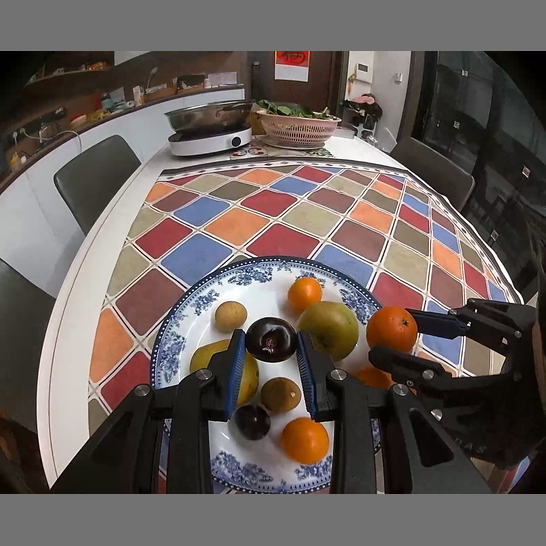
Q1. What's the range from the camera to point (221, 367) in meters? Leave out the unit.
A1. 0.085

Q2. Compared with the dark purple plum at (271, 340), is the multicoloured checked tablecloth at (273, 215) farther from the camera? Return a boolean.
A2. true

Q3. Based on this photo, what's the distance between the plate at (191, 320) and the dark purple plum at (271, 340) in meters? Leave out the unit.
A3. 0.098

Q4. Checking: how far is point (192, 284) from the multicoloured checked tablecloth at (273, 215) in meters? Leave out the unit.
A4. 0.153

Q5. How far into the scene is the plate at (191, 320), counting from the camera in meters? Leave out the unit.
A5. 0.177

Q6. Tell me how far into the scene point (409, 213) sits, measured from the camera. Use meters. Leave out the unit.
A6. 0.325

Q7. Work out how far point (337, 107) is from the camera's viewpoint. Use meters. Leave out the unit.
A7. 1.448

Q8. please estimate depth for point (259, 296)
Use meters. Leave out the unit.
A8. 0.199

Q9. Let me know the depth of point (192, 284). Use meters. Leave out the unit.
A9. 0.214

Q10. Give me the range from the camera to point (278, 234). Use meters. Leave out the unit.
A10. 0.264

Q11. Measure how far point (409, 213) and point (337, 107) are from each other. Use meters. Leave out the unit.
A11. 1.984

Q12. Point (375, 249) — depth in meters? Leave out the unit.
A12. 0.254

